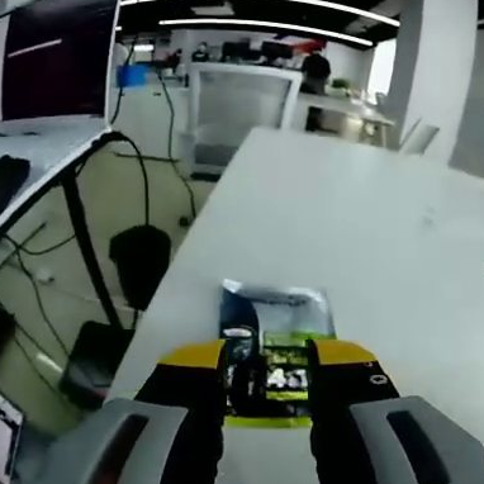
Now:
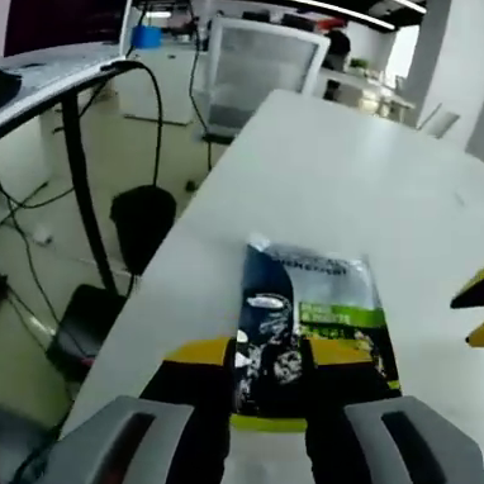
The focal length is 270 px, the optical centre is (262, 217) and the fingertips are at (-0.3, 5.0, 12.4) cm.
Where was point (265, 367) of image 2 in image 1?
[237, 381]
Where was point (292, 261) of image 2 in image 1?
[258, 299]
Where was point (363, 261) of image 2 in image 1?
[321, 293]
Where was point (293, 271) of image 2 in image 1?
[259, 307]
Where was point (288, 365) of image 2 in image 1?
[254, 379]
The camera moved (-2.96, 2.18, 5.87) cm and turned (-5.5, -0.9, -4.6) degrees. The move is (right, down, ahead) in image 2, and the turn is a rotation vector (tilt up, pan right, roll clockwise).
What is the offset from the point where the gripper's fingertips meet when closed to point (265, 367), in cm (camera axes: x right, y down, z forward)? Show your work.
Match in image 1: (237, 381)
Lens distortion: too large to triangulate
Depth by eye ≈ 14.7 cm
Right of the camera ≈ 0.2 cm
Down from the camera ≈ 9.2 cm
Offset = (right, down, depth) - fingertips = (0.2, 9.2, 14.7) - (-0.3, 5.0, 12.4) = (0.5, 4.2, 2.3) cm
Between the fingers? no
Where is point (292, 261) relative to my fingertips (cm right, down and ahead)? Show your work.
Match in image 1: (258, 299)
Lens distortion: small
Without the rotation = (258, 299) rotated by (5.5, 0.9, 4.6) degrees = (257, 271)
Shift in x = 257 - 292 = -35 px
Pixels from centre = 257 - 262 = -5 px
Depth = (focal length * move right - pixels from centre * move ahead) / shift = (270 * (-2.96) - (-5) * 5.87) / (-35) = (-799.2 - (-29.35)) / (-35) = -769.85 / (-35) = 22.0 cm
Right of the camera = (x - centre x) * depth / focal length = (292 - 262) * 22.0 / 270 = 2.4 cm
Down from the camera = (y - centre y) * depth / focal length = (261 - 217) * 22.0 / 270 = 3.6 cm
Offset = (right, down, depth) - fingertips = (2.4, 3.6, 22.0) - (-0.3, 5.0, 12.4) = (2.7, -1.4, 9.6) cm
Between the fingers? no
